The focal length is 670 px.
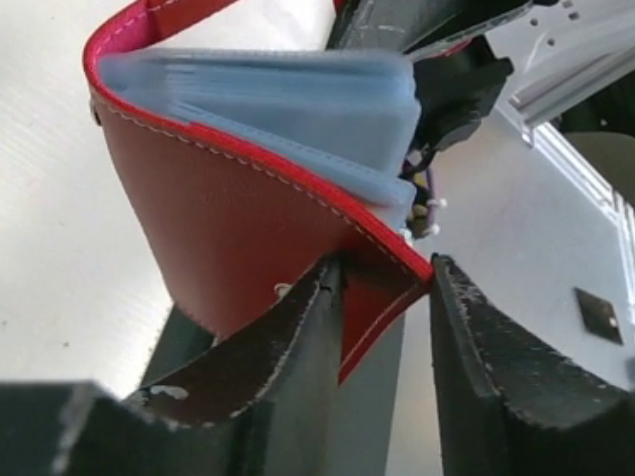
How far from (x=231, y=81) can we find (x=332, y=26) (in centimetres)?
5.5

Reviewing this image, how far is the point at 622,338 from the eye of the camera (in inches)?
29.60

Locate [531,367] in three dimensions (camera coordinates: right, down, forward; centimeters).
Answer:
(2.7, 1.6, 8.3)

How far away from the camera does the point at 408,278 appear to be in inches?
5.30

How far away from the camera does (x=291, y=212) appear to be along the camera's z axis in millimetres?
135

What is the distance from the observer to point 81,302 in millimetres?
347

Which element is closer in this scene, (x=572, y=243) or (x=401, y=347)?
(x=401, y=347)

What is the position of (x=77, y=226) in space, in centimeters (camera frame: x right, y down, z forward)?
(-12.4, -0.7, 36.3)

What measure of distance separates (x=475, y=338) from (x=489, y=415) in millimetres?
30

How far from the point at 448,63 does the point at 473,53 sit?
0.02 meters

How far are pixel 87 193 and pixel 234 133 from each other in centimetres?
26.4

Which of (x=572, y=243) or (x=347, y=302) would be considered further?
(x=572, y=243)

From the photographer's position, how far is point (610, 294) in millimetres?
784

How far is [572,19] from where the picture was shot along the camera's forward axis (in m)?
0.45

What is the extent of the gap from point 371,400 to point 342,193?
0.33 m

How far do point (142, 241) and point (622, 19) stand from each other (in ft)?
1.16

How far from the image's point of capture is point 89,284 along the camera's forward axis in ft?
1.16

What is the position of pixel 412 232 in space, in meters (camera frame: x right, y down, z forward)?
(0.080, -0.005, 0.556)

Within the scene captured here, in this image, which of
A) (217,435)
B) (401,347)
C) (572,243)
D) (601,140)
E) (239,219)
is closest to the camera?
(217,435)

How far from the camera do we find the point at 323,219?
0.13 meters

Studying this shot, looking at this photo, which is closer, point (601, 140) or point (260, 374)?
point (260, 374)

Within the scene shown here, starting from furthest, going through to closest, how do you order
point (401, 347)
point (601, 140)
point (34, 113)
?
point (601, 140) > point (401, 347) > point (34, 113)

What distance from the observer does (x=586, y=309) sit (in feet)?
2.37
